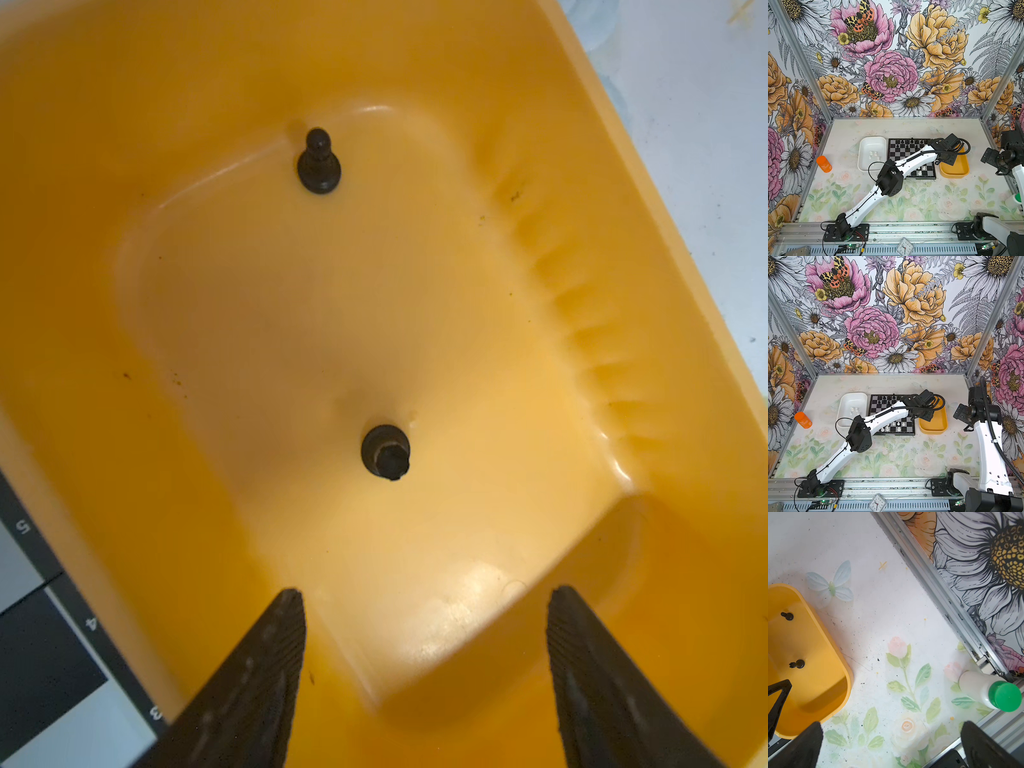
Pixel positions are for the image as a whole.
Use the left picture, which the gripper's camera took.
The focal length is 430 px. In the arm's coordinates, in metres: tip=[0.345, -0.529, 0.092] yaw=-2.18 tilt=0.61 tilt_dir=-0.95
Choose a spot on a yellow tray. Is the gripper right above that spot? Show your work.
Yellow tray: pixel (29, 266)
Where the gripper would land: (384, 536)
Offset right in the image ~ -0.096 m
Offset up in the image ~ 0.077 m
Image right, in the arm's axes = (cos(yaw), sin(yaw)) = (cos(-2.18), sin(-2.18)) = (-0.572, -0.820)
Image up, in the arm's axes = (-sin(yaw), cos(yaw)) = (0.820, -0.572)
Move = offset right * image right + offset up * image up = -0.096 * (-0.572, -0.820) + 0.077 * (0.820, -0.572) = (0.118, 0.035) m
Target = tip + move = (0.345, -0.529) + (0.118, 0.035) = (0.463, -0.494) m
Distance to move = sqrt(0.118**2 + 0.035**2) = 0.123 m
Lined up (within 0.02 m)? 0.123 >= 0.02, so no
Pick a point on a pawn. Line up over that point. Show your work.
Pawn: pixel (318, 164)
Where the gripper would land: (384, 536)
Offset right in the image ~ -0.026 m
Offset up in the image ~ 0.125 m
Image right, in the arm's axes = (cos(yaw), sin(yaw)) = (cos(-2.18), sin(-2.18)) = (-0.572, -0.820)
Image up, in the arm's axes = (-sin(yaw), cos(yaw)) = (0.820, -0.572)
Move = offset right * image right + offset up * image up = -0.026 * (-0.572, -0.820) + 0.125 * (0.820, -0.572) = (0.117, -0.050) m
Target = tip + move = (0.345, -0.529) + (0.117, -0.050) = (0.462, -0.579) m
Distance to move = sqrt(0.117**2 + (-0.050)**2) = 0.127 m
Lined up already (within 0.02 m)? 0.127 >= 0.02, so no
